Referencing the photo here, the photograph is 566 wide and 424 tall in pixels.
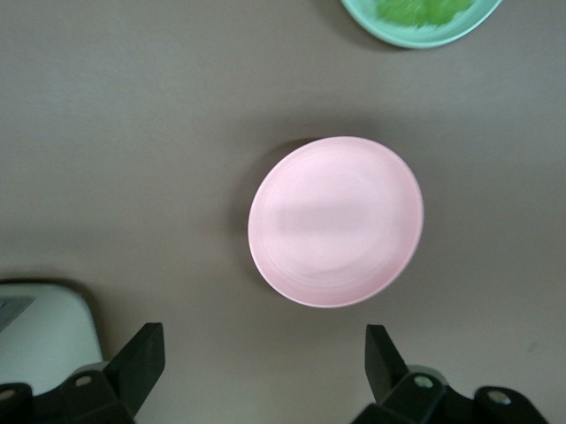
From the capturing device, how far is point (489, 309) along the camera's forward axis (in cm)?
47.9

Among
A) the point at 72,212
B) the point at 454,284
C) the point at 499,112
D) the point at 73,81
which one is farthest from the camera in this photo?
the point at 454,284

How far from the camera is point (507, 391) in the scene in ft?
0.318

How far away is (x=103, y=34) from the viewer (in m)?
0.314

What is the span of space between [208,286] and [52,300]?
0.157 meters

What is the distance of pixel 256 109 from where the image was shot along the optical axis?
354 mm

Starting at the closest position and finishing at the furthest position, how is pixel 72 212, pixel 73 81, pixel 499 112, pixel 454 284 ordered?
pixel 73 81 < pixel 72 212 < pixel 499 112 < pixel 454 284

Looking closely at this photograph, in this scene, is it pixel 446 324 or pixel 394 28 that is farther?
pixel 446 324

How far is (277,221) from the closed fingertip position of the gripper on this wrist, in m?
0.229

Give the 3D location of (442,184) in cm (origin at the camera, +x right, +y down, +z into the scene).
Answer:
(18.9, -3.8, 41.1)

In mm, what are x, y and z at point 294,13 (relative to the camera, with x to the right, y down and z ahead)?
(8, -198, 332)

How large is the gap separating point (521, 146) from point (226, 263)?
38.0 cm

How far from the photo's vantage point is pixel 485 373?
0.514 meters

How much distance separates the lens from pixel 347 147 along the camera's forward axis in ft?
1.205

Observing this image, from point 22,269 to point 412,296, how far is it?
464 mm

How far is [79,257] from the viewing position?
0.372 m

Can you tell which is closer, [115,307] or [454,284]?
[115,307]

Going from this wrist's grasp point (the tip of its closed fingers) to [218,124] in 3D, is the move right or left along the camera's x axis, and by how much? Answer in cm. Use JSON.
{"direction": "left", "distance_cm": 5.9}

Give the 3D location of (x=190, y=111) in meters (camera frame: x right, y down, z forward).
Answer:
(-0.096, -0.105, 0.345)

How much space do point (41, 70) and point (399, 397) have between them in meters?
0.387

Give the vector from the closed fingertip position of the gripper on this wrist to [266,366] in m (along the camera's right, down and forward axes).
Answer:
(-0.015, 0.137, 0.288)

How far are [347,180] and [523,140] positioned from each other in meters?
0.224

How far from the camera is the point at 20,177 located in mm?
340

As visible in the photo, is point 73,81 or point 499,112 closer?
point 73,81

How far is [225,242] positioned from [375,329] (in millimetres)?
273

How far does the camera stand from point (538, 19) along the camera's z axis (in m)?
0.368

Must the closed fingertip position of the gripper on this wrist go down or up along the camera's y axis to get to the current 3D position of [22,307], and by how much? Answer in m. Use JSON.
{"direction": "down", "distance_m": 0.025}
